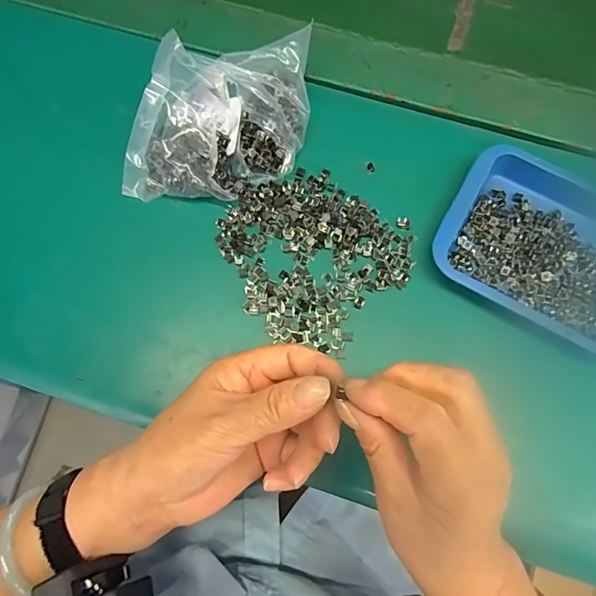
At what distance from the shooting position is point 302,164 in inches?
13.88

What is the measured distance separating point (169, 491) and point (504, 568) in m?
0.173

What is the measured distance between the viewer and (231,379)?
23.9 cm

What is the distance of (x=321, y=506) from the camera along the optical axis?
43.6 cm

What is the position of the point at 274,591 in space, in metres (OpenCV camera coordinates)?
(-0.016, 0.199, 0.301)

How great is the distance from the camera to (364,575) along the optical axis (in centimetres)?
38.1

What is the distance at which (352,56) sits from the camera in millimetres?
378

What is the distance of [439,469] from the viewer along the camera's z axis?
186mm

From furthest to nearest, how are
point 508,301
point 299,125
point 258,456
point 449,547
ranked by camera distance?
point 299,125 → point 508,301 → point 258,456 → point 449,547

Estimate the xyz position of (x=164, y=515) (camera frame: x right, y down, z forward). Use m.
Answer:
(-0.069, 0.113, 0.231)

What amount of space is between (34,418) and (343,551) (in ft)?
2.963

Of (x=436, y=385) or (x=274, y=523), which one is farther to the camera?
(x=274, y=523)

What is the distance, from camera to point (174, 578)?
313 mm

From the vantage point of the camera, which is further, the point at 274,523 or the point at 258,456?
the point at 274,523

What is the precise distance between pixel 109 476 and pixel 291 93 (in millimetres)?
292

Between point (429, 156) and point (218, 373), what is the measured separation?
0.246 meters

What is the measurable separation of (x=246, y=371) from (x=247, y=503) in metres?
0.204

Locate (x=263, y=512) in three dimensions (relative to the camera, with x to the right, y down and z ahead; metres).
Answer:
(-0.030, 0.184, 0.381)

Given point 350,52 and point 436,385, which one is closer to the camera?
point 436,385

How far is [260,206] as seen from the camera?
1.113 ft

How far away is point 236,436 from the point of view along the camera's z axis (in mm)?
218

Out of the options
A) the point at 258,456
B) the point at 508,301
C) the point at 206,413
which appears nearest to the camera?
the point at 206,413
